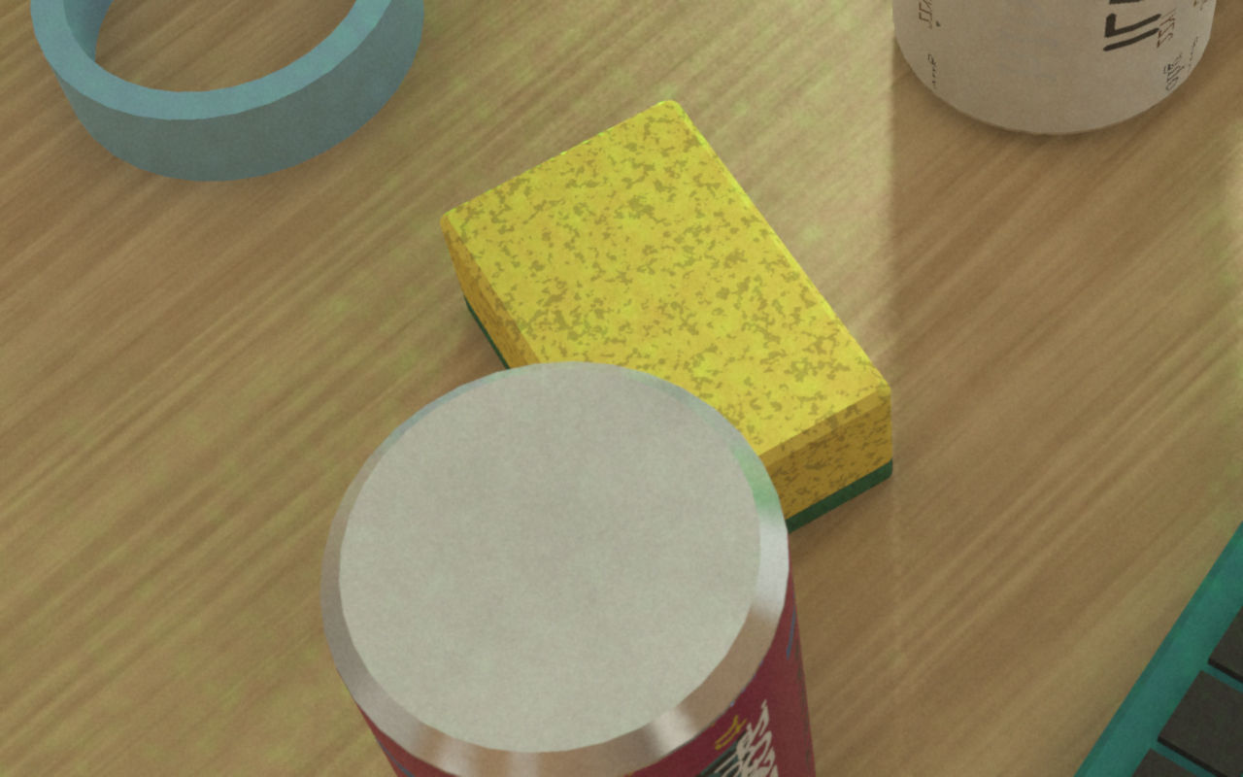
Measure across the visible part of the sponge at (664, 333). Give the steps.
Actual size ≈ 9.6 cm
Edges: (539, 165), (806, 522)
Size in pixels = √((806 - 539)² + (522 - 165)²) = 446 px
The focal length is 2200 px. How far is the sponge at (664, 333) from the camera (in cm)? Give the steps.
Depth = focal length · actual size / size in pixels = 2200 · 9.6 / 446 = 47.4 cm
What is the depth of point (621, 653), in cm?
33.0
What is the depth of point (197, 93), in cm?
50.9
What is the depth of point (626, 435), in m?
0.349
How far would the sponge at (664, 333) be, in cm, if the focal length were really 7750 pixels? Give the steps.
Depth = focal length · actual size / size in pixels = 7750 · 9.6 / 446 = 166.8 cm
